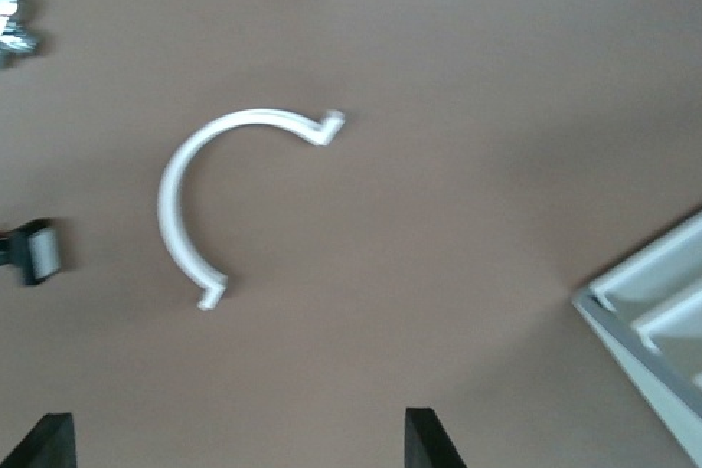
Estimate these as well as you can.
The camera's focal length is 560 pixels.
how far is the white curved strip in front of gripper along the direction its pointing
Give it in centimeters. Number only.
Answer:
30.5
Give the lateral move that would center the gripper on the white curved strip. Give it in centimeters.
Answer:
4.7 to the left
